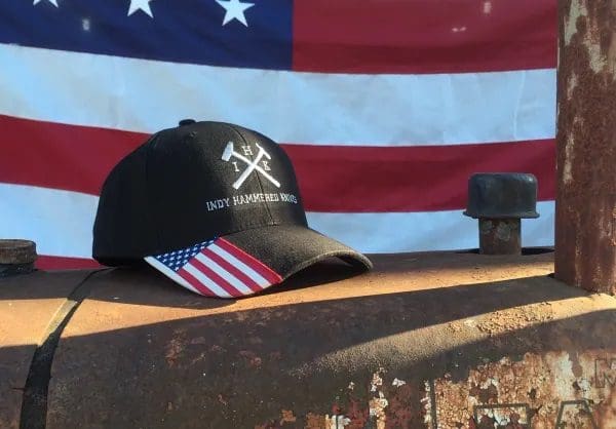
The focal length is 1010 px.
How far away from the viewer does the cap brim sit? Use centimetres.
83.7 cm
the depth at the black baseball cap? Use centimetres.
86.4 cm
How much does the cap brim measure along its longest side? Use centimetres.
18.2 cm
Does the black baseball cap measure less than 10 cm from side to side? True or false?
False
